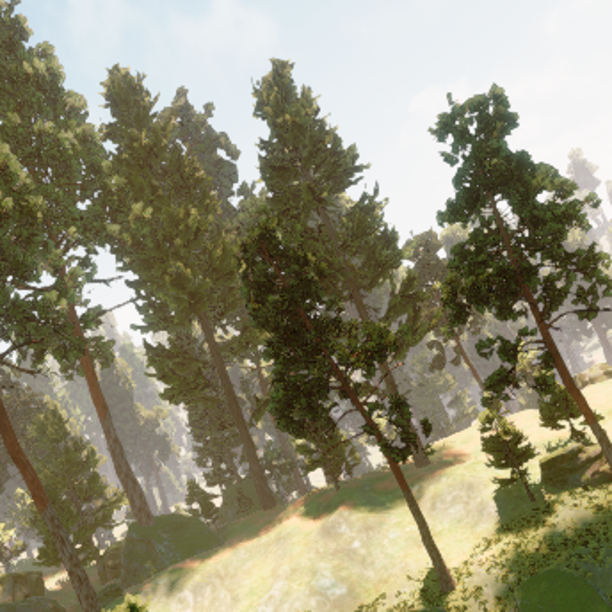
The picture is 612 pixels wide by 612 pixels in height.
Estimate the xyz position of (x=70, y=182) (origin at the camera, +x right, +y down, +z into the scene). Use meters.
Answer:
(-23.23, -12.09, 54.34)

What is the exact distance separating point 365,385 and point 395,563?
841 inches

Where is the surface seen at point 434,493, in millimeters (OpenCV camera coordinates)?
(9226, 13906, 42599)

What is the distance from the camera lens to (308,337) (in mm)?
32145

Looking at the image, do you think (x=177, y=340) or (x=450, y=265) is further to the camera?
(x=177, y=340)

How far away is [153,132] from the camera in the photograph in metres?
59.7

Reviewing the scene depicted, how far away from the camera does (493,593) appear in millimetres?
31083

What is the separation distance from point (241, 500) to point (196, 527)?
8461 mm

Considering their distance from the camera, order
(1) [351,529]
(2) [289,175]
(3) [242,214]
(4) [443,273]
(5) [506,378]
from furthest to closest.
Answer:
(4) [443,273]
(3) [242,214]
(2) [289,175]
(1) [351,529]
(5) [506,378]

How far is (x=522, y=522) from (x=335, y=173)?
34661 mm

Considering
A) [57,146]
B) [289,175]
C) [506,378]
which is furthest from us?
[289,175]

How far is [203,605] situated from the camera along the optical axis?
130 ft

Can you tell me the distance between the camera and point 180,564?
4463cm

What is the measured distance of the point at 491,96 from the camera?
3327 centimetres

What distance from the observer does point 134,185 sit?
5910 cm

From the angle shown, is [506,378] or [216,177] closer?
[506,378]

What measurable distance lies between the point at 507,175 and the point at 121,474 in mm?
41489

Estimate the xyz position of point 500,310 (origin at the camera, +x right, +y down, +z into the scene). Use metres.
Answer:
(10.79, 0.43, 34.76)

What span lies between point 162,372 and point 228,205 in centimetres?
2796

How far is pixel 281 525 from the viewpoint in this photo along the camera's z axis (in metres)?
45.9

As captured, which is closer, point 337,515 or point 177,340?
point 337,515

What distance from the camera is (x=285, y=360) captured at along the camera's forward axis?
31.6 m

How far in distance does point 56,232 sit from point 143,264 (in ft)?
29.0
